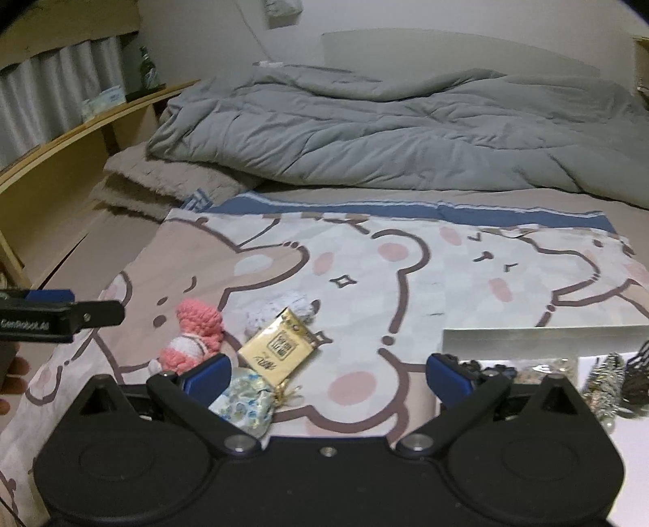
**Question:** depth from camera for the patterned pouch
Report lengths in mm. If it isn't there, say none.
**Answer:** 260

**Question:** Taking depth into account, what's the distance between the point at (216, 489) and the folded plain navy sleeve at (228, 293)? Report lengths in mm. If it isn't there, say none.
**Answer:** none

